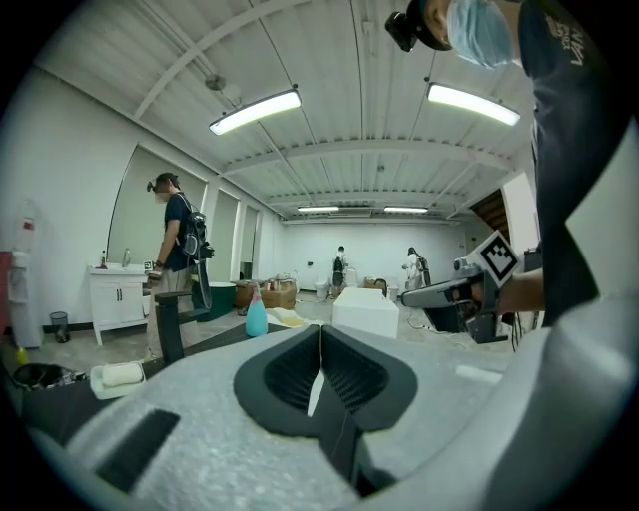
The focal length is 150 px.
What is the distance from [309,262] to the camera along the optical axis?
5.06 m

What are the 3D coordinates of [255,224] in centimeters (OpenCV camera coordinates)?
(-196.9, -87.7, 430.5)

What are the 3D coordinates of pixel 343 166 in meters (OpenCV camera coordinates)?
(0.461, -1.698, 2.688)

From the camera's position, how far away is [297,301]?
12.363 ft

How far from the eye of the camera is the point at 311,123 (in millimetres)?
1710

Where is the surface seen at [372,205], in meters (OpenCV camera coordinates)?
(1.579, -1.443, 4.283)

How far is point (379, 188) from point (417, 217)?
2.01m

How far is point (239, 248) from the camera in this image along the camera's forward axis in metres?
3.49

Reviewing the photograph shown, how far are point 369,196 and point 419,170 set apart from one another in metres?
1.35

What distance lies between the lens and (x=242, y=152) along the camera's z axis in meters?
2.26

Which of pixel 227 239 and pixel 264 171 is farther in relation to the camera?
pixel 227 239

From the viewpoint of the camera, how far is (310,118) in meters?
1.62

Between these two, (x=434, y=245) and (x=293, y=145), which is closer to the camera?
(x=293, y=145)

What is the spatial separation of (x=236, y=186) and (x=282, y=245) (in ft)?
8.35

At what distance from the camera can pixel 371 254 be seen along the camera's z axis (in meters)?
4.67

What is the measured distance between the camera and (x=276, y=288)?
2.90 m

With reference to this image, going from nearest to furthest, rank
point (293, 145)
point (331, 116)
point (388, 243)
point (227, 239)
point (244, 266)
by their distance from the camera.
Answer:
point (331, 116) < point (293, 145) < point (227, 239) < point (244, 266) < point (388, 243)

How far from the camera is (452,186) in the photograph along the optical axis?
2.71 metres

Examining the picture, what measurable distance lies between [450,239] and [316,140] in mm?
5108

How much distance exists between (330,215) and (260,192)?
2.28 metres

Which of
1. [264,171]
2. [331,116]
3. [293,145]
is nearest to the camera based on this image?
[331,116]

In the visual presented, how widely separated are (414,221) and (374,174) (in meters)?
2.44

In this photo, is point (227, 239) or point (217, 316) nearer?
point (217, 316)
